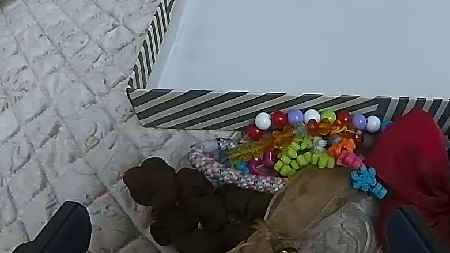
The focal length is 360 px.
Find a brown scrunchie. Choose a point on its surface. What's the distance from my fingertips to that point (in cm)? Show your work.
Where the fingertips would meet: at (238, 205), depth ≈ 13.1 cm
Brown scrunchie: at (203, 220), depth ≈ 16.9 cm
Forward = object depth - fingertip depth = 16.9 - 13.1 = 3.8 cm
Right of the fingertips ≈ -1.7 cm
Down from the fingertips ≈ 1.8 cm
Distance = sqrt(forward^2 + right^2 + down^2) = sqrt(3.8^2 + (-1.7)^2 + 1.8^2) = 4.5 cm
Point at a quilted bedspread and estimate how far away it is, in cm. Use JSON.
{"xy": [4, 124], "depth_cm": 24.6}
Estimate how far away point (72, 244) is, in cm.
9.2
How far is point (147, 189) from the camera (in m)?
0.17
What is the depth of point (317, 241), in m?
0.17
